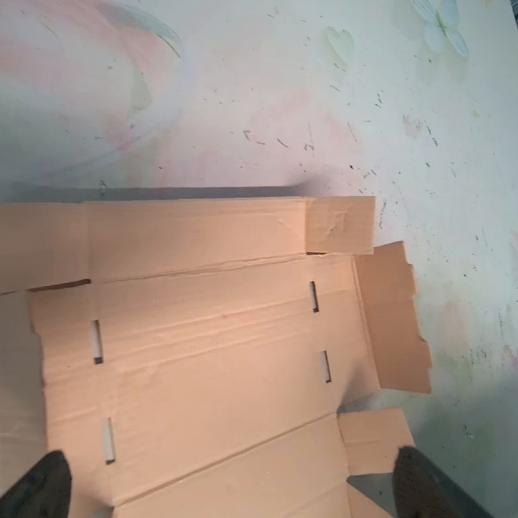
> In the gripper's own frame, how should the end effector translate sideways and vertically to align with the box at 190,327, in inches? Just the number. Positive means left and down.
(0.8, 1.5)
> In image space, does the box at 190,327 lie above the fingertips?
yes
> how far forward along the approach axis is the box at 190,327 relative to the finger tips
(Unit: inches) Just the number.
4.2
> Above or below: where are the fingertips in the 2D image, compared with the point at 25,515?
above
